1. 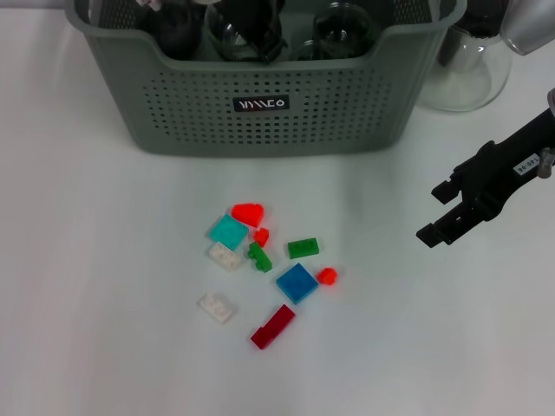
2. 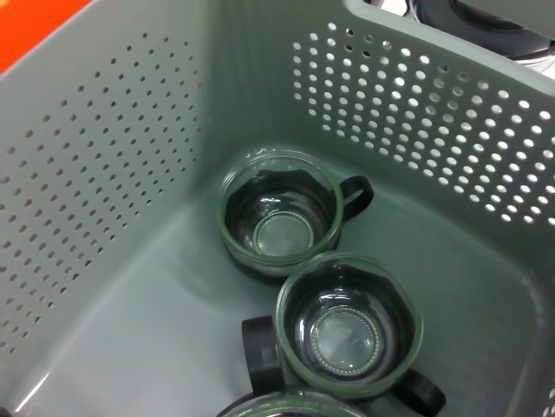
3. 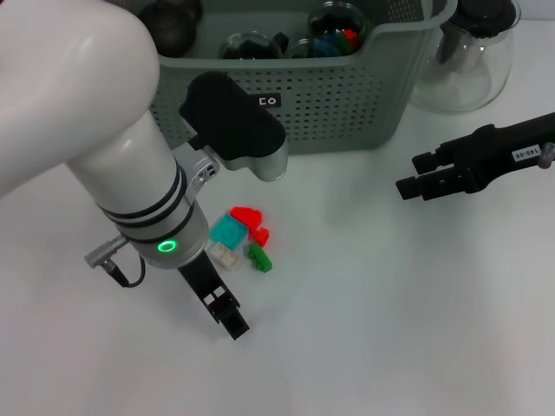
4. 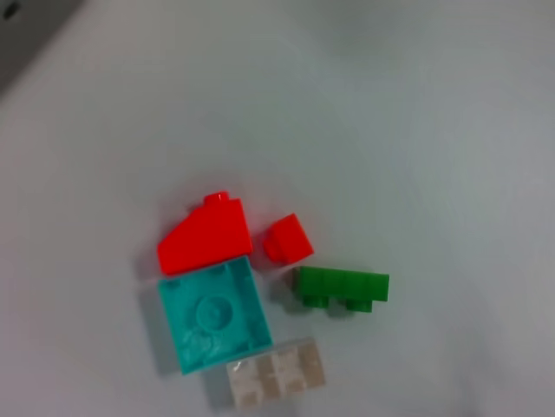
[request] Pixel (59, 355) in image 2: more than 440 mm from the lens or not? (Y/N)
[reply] N.
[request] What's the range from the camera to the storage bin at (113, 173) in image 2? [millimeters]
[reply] About 290 mm.
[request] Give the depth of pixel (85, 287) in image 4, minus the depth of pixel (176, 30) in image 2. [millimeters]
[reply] -85 mm.
